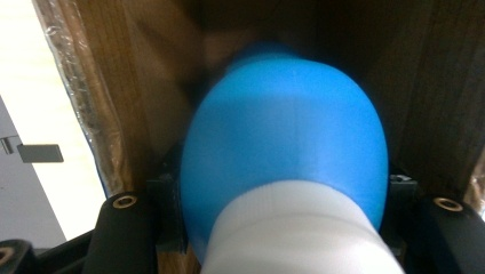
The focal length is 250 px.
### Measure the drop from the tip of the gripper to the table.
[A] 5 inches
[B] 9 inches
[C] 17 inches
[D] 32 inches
A

